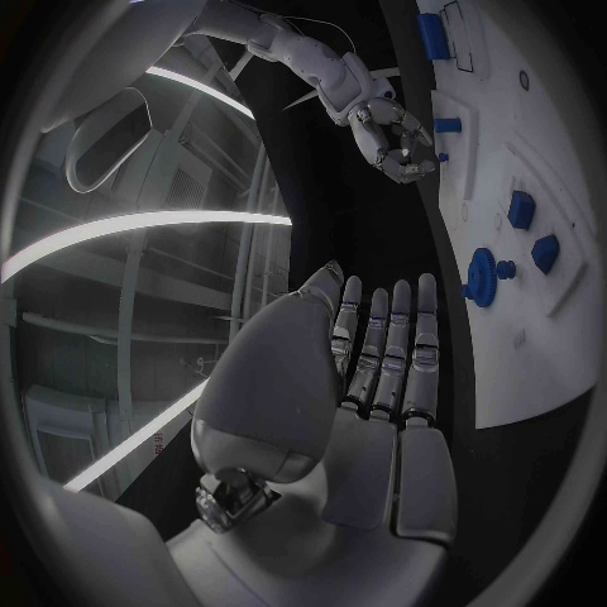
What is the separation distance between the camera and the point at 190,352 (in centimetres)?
197.1

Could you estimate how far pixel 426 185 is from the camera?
0.382 meters

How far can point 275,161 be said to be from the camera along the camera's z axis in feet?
4.621

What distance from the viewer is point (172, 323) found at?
5.764ft

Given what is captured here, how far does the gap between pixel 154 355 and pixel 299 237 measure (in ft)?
6.857

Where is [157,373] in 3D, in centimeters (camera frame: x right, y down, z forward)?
(-187.3, 69.1, 160.7)

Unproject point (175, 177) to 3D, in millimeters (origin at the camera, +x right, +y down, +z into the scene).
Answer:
(-1817, -1418, 1710)

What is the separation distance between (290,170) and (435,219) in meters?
1.424

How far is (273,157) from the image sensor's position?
4.556ft

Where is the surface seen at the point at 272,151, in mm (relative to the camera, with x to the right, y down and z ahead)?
(-318, -1166, 1352)

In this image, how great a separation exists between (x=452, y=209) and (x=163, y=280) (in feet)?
7.539

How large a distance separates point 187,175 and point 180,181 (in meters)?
0.149

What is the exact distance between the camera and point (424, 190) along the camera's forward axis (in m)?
0.416

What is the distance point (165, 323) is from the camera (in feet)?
5.514

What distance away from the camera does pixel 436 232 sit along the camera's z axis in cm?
35.2

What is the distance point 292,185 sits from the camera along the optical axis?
58.71 inches
